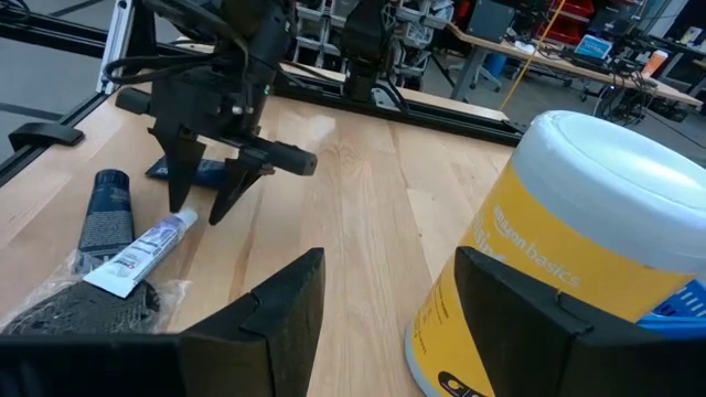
For the spot at pixel (452, 188) and the spot at pixel (496, 67), whose distance to the camera is larger?
=> The spot at pixel (496, 67).
How far is the spot at pixel (507, 183) from where the picture was taken?
=> 8.0 inches.
please estimate depth for the spot at pixel (83, 251)
=> 11.4 inches.
What's farther from the viewpoint: the spot at pixel (88, 132) or the spot at pixel (578, 283)?
=> The spot at pixel (88, 132).
Work out how far the spot at pixel (280, 311) is from the camera's viewpoint.
=> 2.6 inches.
Tell me how far it is between the spot at pixel (280, 311) and the spot at pixel (88, 132).
=> 18.7 inches.
